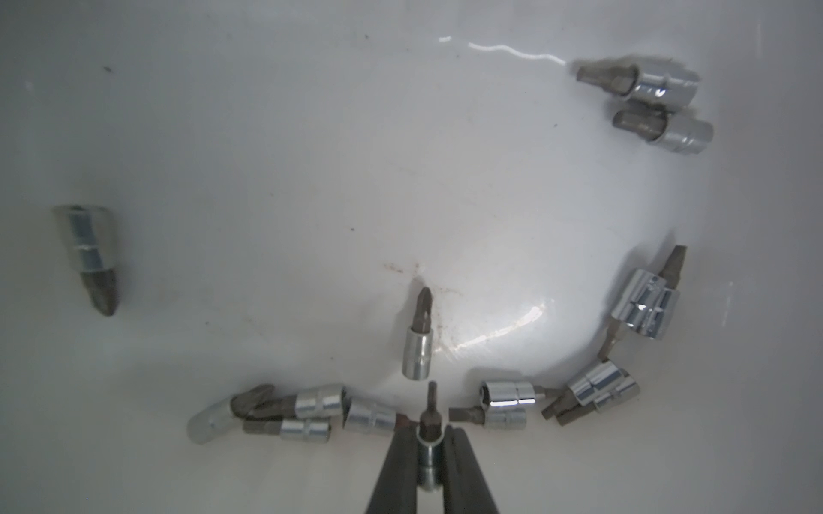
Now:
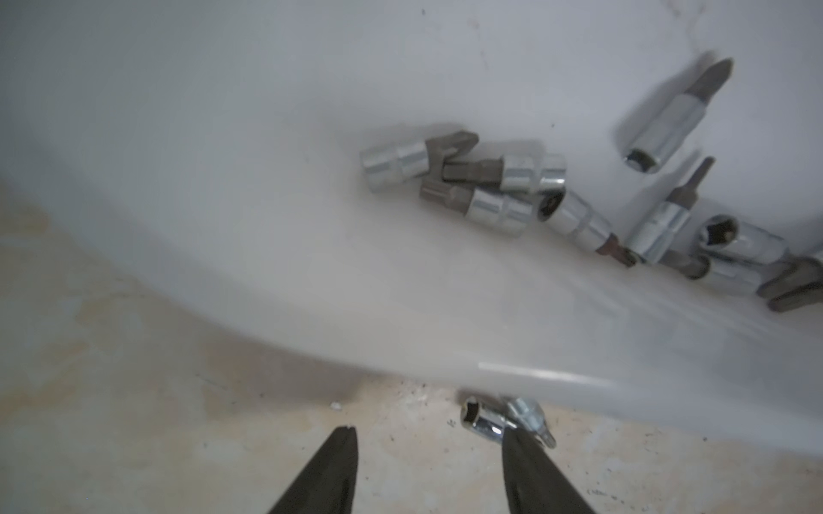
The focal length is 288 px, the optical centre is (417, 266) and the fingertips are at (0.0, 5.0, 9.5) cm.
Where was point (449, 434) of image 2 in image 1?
out of view
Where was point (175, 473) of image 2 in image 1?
out of view
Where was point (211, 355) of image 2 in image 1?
out of view
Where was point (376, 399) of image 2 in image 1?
out of view
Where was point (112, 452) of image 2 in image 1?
out of view
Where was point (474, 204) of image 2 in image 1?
[283, 432]
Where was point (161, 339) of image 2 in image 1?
out of view
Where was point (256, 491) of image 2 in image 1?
out of view
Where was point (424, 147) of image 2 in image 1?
[229, 407]
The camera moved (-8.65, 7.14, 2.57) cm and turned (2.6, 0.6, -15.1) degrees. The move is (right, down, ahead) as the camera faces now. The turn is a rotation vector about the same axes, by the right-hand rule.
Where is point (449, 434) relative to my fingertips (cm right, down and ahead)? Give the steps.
Same point in image 1: out of view, so can't triangulate
Estimated depth ≈ 11.2 cm
Right of the camera ≈ 1.2 cm
Down from the camera ≈ 6.1 cm
From the fingertips = (right, down, depth) - fingertips = (1.2, 6.1, 11.2) - (0.0, 5.0, 9.5) = (1.2, 1.1, 1.7) cm
Is that point where the fingertips would close? maybe
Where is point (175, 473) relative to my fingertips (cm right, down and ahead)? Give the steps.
Same point in image 1: out of view, so can't triangulate
Estimated depth ≈ 10.8 cm
Right of the camera ≈ -9.1 cm
Down from the camera ≈ 7.3 cm
From the fingertips = (right, down, depth) - fingertips = (-9.1, 7.3, 10.8) - (0.0, 5.0, 9.5) = (-9.1, 2.3, 1.3) cm
Is that point where the fingertips would close? no
